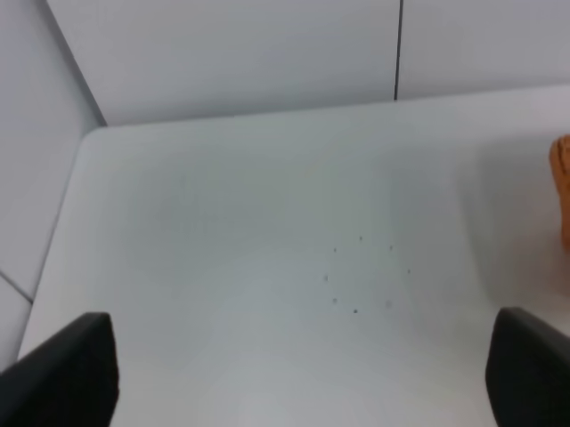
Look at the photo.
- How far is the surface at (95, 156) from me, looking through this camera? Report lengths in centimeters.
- 74.3 cm.
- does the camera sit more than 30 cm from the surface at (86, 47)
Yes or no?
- Yes.
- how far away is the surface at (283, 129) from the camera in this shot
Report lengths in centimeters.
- 72.4 cm.
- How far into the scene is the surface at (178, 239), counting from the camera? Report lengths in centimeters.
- 61.7 cm.
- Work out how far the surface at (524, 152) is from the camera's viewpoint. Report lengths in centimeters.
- 63.0 cm.
